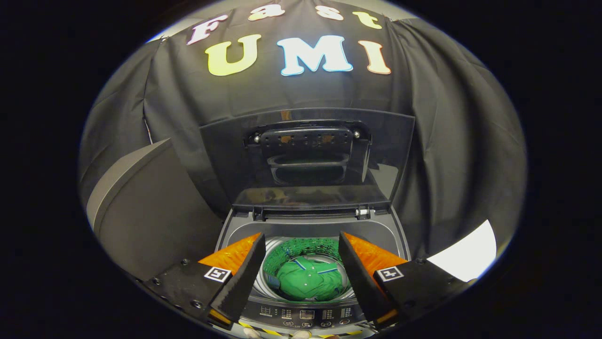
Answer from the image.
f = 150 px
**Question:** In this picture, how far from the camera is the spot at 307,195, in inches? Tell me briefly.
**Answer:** The distance from the camera to the spot at 307,195 is 12.2 inches.

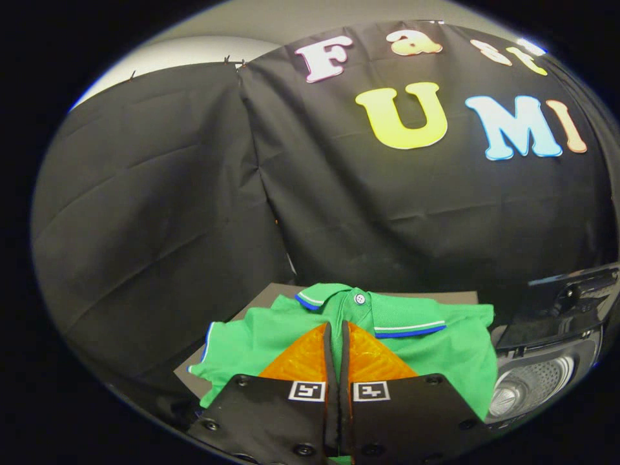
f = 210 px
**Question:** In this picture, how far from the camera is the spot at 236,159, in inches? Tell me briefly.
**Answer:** The distance from the camera to the spot at 236,159 is 29.1 inches.

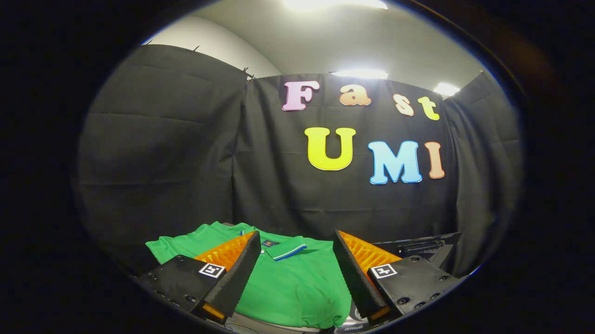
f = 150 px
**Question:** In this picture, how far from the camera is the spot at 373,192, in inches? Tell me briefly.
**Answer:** The distance from the camera to the spot at 373,192 is 33.1 inches.

